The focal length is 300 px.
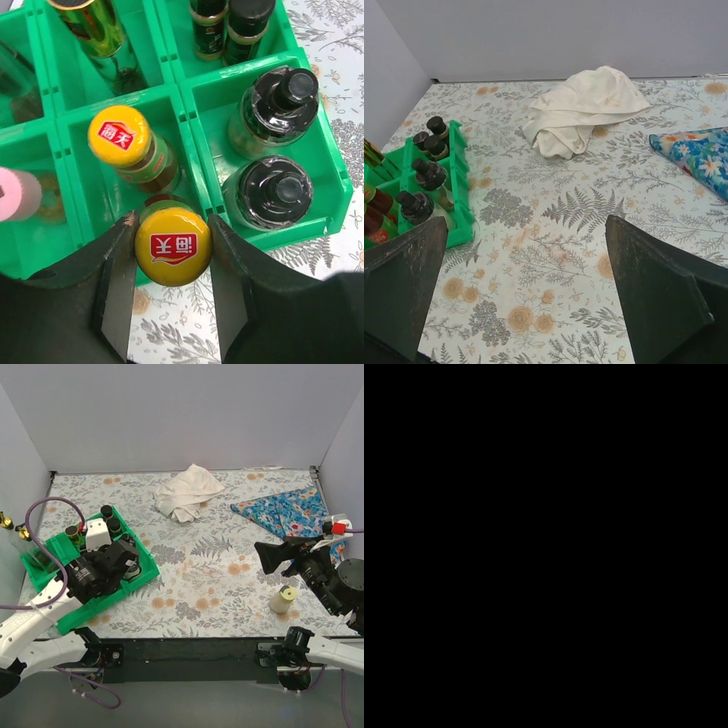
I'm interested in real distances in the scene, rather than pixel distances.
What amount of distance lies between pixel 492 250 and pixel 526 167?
0.202 meters

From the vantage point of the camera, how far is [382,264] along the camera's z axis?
0.081m

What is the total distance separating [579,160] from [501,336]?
1.203 ft

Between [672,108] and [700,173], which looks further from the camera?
[672,108]

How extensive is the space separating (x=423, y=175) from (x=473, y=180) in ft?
0.477

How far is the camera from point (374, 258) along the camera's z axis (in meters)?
0.085

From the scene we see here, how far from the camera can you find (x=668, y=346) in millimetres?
85

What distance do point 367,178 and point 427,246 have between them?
2.223ft

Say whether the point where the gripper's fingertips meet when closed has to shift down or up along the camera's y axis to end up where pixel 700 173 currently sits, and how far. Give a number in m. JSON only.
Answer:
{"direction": "up", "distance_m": 0.036}

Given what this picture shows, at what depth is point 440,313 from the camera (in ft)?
1.693

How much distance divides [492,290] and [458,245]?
0.127 m

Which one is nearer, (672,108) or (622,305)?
(622,305)

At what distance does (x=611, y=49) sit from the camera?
73.2 centimetres

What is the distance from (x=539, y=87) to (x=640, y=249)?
2.547ft

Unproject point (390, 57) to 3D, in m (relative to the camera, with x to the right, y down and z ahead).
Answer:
(-0.486, -0.389, 0.898)

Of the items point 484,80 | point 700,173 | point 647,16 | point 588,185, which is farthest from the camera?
point 484,80

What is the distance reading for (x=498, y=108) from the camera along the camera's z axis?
82.3 centimetres

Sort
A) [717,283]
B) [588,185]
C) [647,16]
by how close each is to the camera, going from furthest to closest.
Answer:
1. [647,16]
2. [588,185]
3. [717,283]

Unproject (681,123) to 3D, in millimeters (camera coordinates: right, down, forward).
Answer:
(275, -120, 623)

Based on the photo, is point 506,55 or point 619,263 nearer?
point 619,263

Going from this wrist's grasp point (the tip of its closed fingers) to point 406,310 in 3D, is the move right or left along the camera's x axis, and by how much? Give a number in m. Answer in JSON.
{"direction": "left", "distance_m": 0.037}

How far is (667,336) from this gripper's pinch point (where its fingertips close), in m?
0.081

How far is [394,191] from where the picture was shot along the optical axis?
2.098 feet

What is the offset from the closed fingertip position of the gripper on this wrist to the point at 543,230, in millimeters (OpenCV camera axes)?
(5, 71, 413)

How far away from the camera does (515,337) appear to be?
46.2 centimetres

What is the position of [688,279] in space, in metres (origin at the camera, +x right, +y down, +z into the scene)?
(0.035, 0.024, 0.075)

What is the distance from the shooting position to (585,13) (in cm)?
67.9
